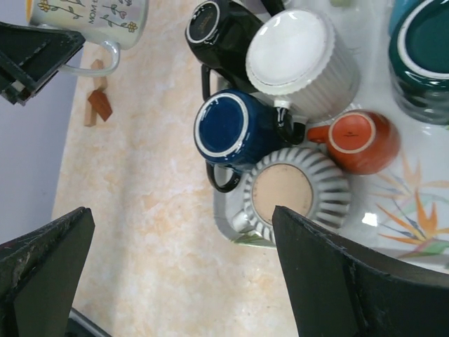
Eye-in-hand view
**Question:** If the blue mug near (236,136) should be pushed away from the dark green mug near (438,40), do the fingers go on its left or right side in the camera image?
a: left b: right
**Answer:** b

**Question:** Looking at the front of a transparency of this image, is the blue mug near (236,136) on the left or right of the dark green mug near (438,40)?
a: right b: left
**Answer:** b

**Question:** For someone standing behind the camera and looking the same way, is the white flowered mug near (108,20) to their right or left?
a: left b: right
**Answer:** a

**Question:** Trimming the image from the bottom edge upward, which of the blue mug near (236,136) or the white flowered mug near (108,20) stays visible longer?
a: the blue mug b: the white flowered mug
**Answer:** b

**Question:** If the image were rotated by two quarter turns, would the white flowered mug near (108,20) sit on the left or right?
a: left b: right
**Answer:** b

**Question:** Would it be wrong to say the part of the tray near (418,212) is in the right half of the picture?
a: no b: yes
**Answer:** a

